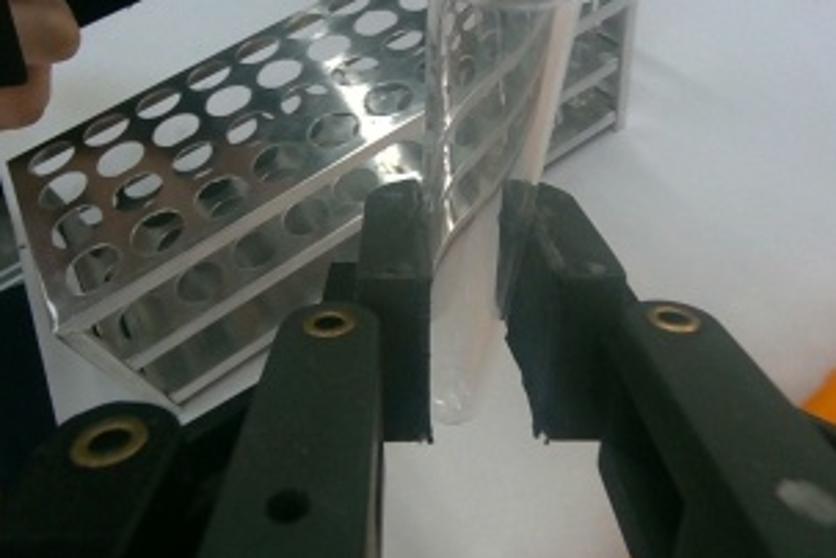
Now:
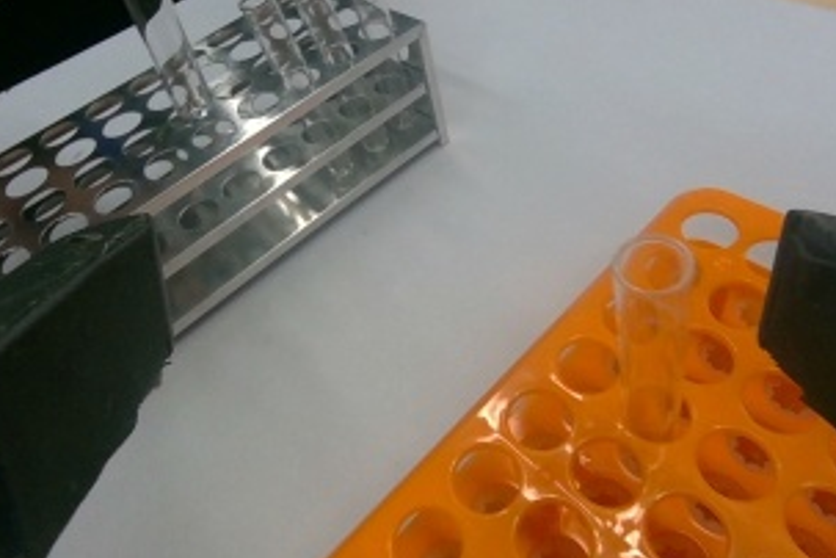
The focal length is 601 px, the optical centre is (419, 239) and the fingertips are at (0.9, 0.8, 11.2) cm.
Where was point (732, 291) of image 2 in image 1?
out of view
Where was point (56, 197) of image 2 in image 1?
[209, 153]
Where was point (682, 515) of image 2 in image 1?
out of view
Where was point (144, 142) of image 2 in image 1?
[306, 96]
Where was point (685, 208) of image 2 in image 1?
out of view
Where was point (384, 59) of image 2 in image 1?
[586, 29]
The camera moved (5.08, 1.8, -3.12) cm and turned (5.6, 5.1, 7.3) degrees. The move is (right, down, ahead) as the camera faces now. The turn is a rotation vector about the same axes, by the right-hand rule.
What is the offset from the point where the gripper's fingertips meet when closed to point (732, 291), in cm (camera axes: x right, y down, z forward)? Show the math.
In image 1: out of view, so can't triangulate
Depth by eye ~ 18.5 cm
Right of the camera = (x - centre x) * depth / focal length = (732 - 419) * 18.5 / 601 = 9.6 cm
Down from the camera = (y - centre y) * depth / focal length = (291 - 239) * 18.5 / 601 = 1.6 cm
Offset = (right, down, depth) - fingertips = (9.6, 1.6, 18.5) - (0.9, 0.8, 11.2) = (8.7, 0.8, 7.3) cm
Would the fingertips close on that exact spot? no
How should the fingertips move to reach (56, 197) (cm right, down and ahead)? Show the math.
In image 1: (209, 153)
Lens distortion: small
With the camera's turn undone = (209, 153) rotated by (-5.6, -5.1, -7.3) degrees = (143, 242)
Shift in x = 143 - 56 = 87 px
Pixels from centre = 143 - 419 = -276 px
Depth = (focal length * move right - pixels from centre * move ahead) / shift = (601 * 5.08 - (-276) * (-3.12)) / 87 = (3053.08 - 861.12) / 87 = 2191.96 / 87 = 25.2 cm
Right of the camera ~ -15.4 cm
Down from the camera ~ -1.8 cm
Offset = (right, down, depth) - fingertips = (-15.4, -1.8, 25.2) - (0.9, 0.8, 11.2) = (-16.3, -2.6, 14.0) cm
Would the fingertips close on that exact spot? no
